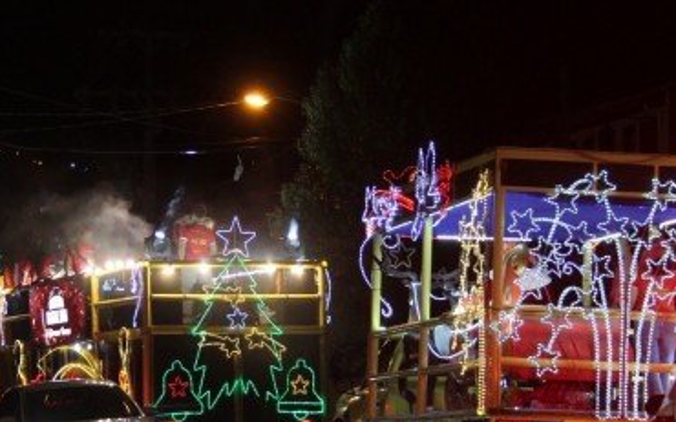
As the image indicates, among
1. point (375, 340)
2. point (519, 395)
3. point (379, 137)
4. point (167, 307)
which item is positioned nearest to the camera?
point (519, 395)

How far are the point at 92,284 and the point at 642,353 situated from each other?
12.1 m

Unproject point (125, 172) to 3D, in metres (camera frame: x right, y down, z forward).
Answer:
(-6.10, -1.11, 49.54)

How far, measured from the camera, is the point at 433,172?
18.5 metres

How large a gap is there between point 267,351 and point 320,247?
582 centimetres

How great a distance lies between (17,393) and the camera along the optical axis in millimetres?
22309

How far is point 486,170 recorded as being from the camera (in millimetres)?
16936

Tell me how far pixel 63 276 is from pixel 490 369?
13.8 metres

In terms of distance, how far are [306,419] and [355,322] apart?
20.3ft

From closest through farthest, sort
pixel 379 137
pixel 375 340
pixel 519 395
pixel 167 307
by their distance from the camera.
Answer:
pixel 519 395 → pixel 375 340 → pixel 167 307 → pixel 379 137

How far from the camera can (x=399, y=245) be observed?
2036 cm

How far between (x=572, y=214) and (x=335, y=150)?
13.9 metres

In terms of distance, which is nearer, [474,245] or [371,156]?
[474,245]

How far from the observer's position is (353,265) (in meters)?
32.2

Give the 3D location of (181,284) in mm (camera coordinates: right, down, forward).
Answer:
(-2356, 1101, 26076)

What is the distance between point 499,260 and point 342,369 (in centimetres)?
1624

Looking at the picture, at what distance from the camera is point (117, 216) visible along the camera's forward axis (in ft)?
99.9

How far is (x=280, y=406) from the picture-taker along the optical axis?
26.8m

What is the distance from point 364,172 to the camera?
31.7 meters

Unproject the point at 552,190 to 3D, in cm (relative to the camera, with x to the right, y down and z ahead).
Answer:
(207, -19, 1702)

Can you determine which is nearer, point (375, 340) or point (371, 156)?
point (375, 340)

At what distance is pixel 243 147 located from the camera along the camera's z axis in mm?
49246

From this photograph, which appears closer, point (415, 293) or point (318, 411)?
point (415, 293)
